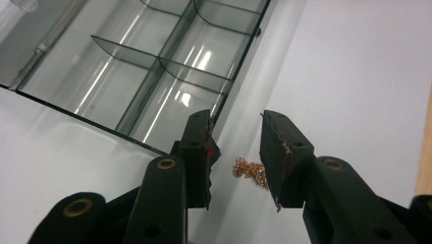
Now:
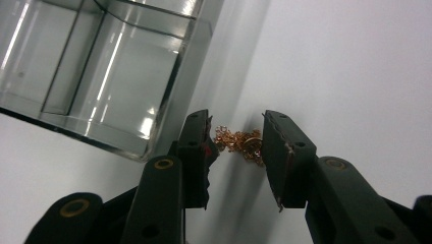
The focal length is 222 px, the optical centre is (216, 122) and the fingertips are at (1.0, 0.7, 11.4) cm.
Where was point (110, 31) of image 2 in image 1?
[164, 83]
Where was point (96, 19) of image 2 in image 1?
[157, 75]
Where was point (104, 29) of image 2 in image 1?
[160, 82]
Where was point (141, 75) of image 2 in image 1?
[182, 117]
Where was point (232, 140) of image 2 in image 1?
[248, 168]
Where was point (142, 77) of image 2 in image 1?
[183, 118]
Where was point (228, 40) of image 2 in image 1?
[248, 96]
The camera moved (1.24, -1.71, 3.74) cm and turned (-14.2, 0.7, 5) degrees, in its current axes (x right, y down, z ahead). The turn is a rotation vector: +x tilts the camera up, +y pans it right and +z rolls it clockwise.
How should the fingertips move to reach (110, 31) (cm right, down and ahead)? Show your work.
Same point in image 1: (164, 83)
Lens distortion: small
With the camera's turn undone = (164, 83) rotated by (14.2, -0.7, -5) degrees = (151, 28)
Parallax in x = 151 − 110 = 41 px
Pixels from centre = 151 − 216 = -65 px
Depth = (focal length × move right − pixels from centre × move ahead) ÷ parallax = (222 × 1.24 − (-65) × 3.74) ÷ 41 = (275.28 − (-243.1)) ÷ 41 = 518.38 ÷ 41 = 12.6 cm
Right of the camera = (x − centre x) × depth ÷ focal length = (110 − 216) × 12.6 ÷ 222 = -6.0 cm
Down from the camera = (y − centre y) × depth ÷ focal length = (31 − 122) × 12.6 ÷ 222 = -5.2 cm
Offset = (right, down, depth) − fingertips = (-6.0, -5.2, 12.6) − (1.0, 0.7, 11.4) = (-7.0, -5.9, 1.2) cm
Between the fingers? no
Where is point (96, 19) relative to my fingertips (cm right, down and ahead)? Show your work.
Same point in image 1: (157, 75)
Lens distortion: small
With the camera's turn undone = (157, 75) rotated by (14.2, -0.7, -5) degrees = (142, 19)
Parallax in x = 142 − 96 = 46 px
Pixels from centre = 142 − 216 = -74 px
Depth = (focal length × move right − pixels from centre × move ahead) ÷ parallax = (222 × 1.24 − (-74) × 3.74) ÷ 46 = (275.28 − (-276.76)) ÷ 46 = 552.04 ÷ 46 = 12.0 cm
Right of the camera = (x − centre x) × depth ÷ focal length = (96 − 216) × 12.0 ÷ 222 = -6.5 cm
Down from the camera = (y − centre y) × depth ÷ focal length = (19 − 122) × 12.0 ÷ 222 = -5.6 cm
Offset = (right, down, depth) − fingertips = (-6.5, -5.6, 12.0) − (1.0, 0.7, 11.4) = (-7.5, -6.3, 0.6) cm
Between the fingers? no
